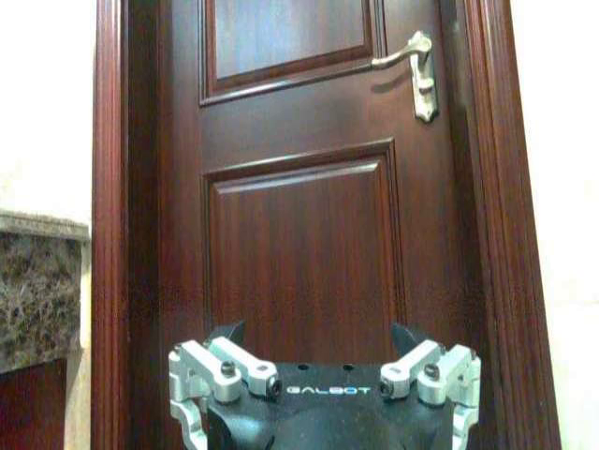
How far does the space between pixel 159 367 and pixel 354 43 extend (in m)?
0.706

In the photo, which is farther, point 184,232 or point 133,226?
point 184,232

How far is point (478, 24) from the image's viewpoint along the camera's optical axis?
516 millimetres

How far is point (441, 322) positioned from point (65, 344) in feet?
2.442

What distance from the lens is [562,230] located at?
18.68 inches

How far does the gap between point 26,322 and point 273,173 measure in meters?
0.501

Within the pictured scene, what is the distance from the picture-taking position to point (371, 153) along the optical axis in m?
0.649

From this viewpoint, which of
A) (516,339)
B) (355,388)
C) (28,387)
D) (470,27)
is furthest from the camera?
(28,387)

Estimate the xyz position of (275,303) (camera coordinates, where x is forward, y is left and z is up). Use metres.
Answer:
(0.672, 0.061, -0.125)

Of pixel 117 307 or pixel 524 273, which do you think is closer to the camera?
pixel 524 273

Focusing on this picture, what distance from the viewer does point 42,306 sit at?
56.4 cm

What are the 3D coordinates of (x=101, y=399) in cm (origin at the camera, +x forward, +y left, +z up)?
(60.0, 40.1, -25.7)

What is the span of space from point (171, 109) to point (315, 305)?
50.9cm

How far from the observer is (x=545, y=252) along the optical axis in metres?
0.477

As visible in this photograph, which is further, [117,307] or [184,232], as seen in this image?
[184,232]

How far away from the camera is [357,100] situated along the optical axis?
0.664 m

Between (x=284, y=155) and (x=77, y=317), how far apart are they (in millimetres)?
507

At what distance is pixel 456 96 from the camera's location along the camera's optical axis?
577mm

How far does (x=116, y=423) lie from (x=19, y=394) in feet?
0.568

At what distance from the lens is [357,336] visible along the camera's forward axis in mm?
629

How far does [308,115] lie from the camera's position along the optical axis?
68.6 cm

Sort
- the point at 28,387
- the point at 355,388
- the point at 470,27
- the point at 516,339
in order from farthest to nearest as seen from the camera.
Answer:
1. the point at 28,387
2. the point at 470,27
3. the point at 516,339
4. the point at 355,388

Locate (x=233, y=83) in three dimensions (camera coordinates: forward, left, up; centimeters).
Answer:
(73.4, 16.9, 25.8)
